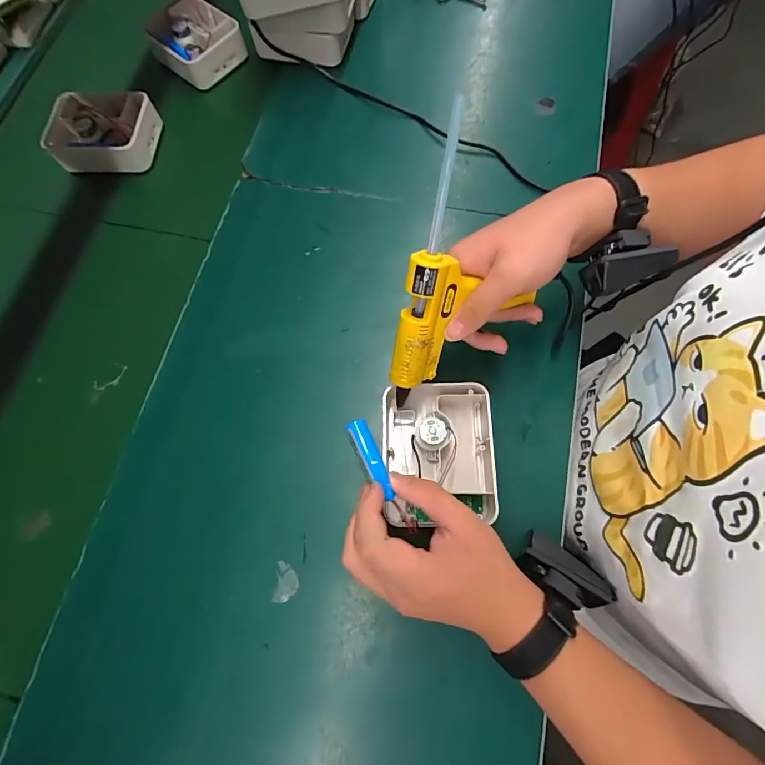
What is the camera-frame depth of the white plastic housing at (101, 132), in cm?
54.7
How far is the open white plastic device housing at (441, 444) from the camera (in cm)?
37.9
